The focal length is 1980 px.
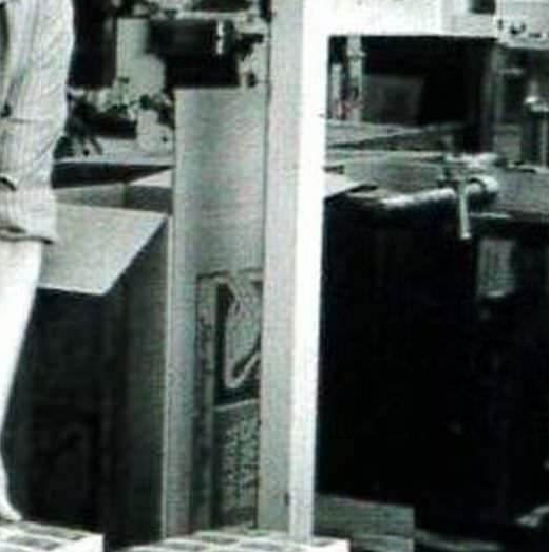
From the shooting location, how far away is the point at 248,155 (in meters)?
3.19

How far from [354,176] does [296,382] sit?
20.1 inches

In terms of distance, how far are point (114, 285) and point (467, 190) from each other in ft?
2.55

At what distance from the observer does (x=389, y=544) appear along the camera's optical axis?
4.03m

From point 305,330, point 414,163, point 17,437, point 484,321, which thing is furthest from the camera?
point 484,321

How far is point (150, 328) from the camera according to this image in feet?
10.9

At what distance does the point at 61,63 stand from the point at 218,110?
460 mm

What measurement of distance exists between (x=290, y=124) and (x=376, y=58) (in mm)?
7194

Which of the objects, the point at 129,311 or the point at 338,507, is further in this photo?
the point at 338,507

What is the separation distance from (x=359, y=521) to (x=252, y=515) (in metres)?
0.71

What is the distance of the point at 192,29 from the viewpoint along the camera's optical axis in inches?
192

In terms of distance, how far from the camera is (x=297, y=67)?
258cm

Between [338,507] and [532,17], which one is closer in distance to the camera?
[532,17]

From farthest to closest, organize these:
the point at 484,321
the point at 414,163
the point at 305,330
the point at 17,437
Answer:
1. the point at 484,321
2. the point at 17,437
3. the point at 414,163
4. the point at 305,330

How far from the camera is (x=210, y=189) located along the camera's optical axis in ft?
10.4

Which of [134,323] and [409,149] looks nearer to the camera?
[134,323]

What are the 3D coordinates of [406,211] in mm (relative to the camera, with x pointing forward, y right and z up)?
(3337, 223, 108)

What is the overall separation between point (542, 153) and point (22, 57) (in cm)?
111

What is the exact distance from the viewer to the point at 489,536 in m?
4.46

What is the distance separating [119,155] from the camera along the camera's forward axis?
4606 millimetres

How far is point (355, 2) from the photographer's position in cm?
262

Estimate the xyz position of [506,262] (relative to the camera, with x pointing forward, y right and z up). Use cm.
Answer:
(523, 61, 4)

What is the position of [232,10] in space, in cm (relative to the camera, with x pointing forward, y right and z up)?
(509, -11, 68)
